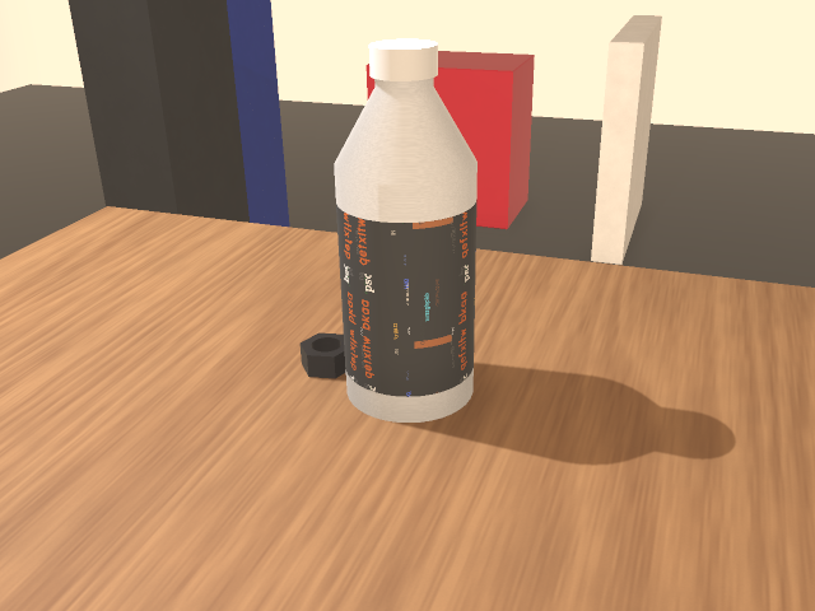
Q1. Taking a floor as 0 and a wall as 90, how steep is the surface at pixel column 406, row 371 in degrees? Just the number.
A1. 90

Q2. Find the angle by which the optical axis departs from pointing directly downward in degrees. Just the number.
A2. 64

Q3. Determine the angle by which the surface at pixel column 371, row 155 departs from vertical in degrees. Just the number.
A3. 30

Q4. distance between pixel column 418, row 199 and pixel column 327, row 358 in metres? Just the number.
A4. 0.12

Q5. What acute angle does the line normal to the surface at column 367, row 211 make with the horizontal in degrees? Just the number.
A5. 0

